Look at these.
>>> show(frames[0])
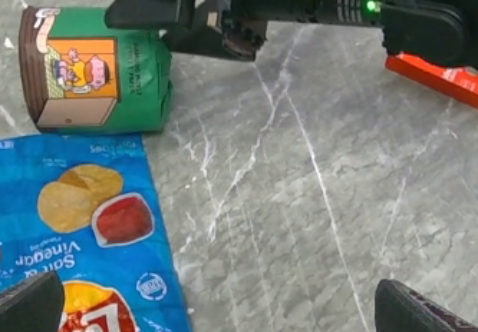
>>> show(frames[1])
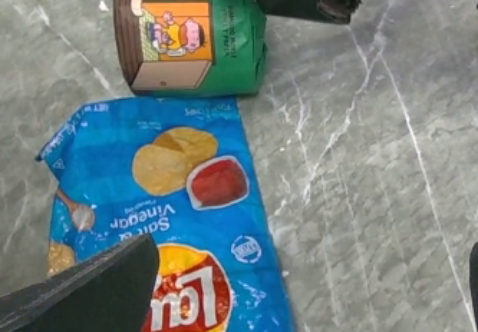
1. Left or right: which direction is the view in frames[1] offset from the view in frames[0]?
left
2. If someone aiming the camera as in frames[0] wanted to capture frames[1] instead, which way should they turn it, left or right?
left
